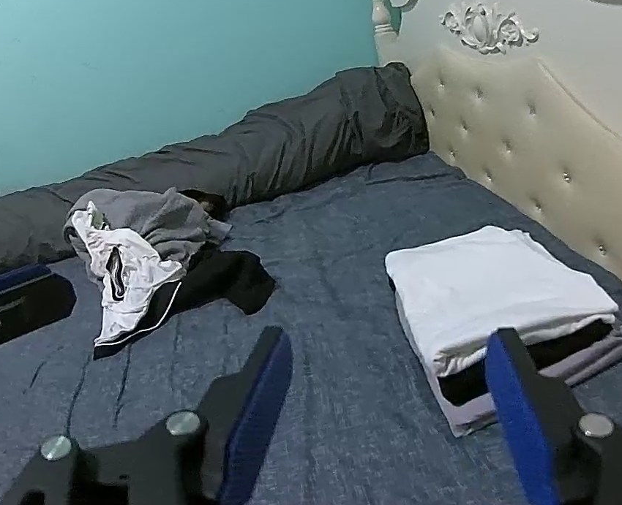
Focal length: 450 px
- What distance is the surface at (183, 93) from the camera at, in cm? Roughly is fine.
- Approximately 141 centimeters
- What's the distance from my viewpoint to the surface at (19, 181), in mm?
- Approximately 1441 millimeters
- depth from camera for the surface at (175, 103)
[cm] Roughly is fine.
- Approximately 142 centimeters
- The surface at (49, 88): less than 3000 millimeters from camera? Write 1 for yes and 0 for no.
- 1
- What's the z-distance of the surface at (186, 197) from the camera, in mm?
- Approximately 1090 millimeters
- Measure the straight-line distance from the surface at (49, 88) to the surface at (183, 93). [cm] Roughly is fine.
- Approximately 51 centimeters
